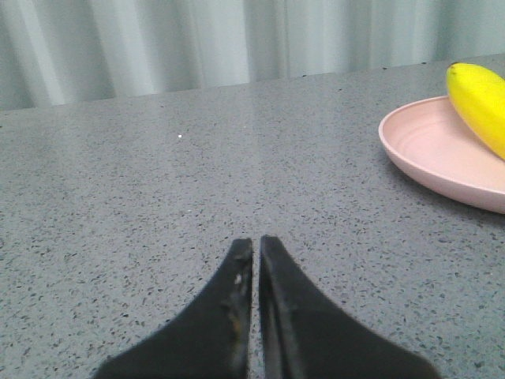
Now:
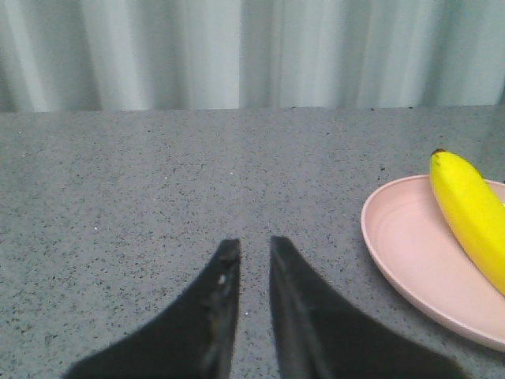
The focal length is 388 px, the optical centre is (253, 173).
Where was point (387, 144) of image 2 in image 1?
[403, 90]
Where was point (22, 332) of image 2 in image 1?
[40, 256]
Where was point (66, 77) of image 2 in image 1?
[80, 69]
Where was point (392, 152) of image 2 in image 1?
[409, 96]
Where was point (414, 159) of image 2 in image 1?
[432, 97]
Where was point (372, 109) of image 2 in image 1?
[385, 68]
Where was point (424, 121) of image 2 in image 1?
[439, 70]
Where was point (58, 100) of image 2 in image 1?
[75, 93]
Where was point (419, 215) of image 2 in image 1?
[442, 133]
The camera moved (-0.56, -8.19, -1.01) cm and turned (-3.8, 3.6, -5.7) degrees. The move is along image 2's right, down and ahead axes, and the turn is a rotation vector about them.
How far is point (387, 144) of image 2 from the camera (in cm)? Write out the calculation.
In image 1: (403, 90)
Lens distortion: small
Without the rotation = (403, 90) rotated by (3.8, -3.6, 5.7) degrees = (386, 79)
Shift in y = 79 - 144 = -65 px
Pixels from centre = 79 - 173 = -94 px
Depth = (focal length * move down - pixels from centre * move ahead) / shift = (388 * (-8.19) - (-94) * (-1.01)) / (-65) = (-3177.72 - 94.94) / (-65) = -3272.66 / (-65) = 50.3 cm
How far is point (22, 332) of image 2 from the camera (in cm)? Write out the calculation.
In image 1: (40, 256)
Lens distortion: small
Without the rotation = (40, 256) rotated by (3.8, -3.6, 5.7) degrees = (3, 209)
Shift in y = 209 - 332 = -123 px
Pixels from centre = 209 - 173 = 36 px
Depth = (focal length * move down - pixels from centre * move ahead) / shift = (388 * (-8.19) - 36 * (-1.01)) / (-123) = (-3177.72 - (-36.36)) / (-123) = -3141.36 / (-123) = 25.5 cm
